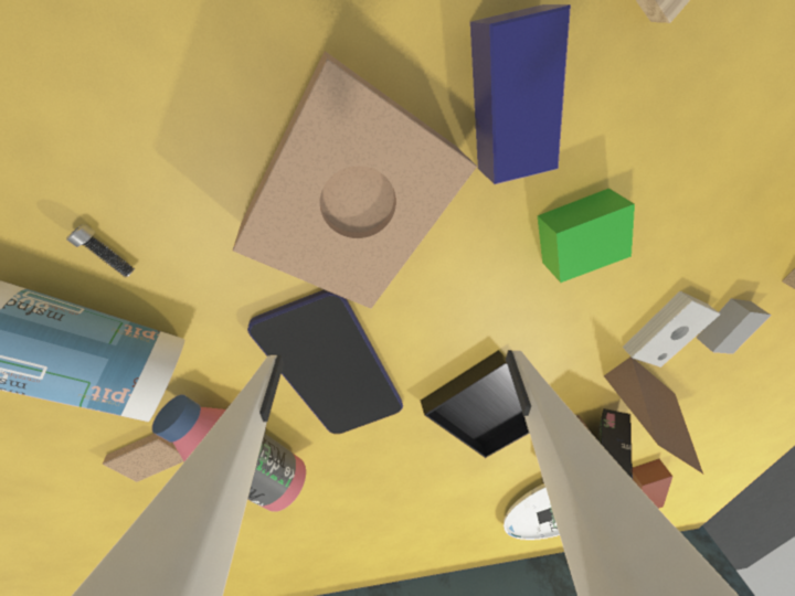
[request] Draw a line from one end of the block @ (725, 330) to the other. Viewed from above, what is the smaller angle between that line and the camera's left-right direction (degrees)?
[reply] 75 deg
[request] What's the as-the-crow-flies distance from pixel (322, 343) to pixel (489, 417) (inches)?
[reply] 8 inches
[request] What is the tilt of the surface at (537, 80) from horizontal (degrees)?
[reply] 0 deg
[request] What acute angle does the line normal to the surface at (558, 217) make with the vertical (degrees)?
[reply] 90 deg
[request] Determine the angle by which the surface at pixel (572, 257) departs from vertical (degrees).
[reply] 90 deg
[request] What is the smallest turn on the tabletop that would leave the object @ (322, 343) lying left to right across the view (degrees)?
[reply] 71 deg
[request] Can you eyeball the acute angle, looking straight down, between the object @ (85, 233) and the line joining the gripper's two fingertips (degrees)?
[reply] 61 deg
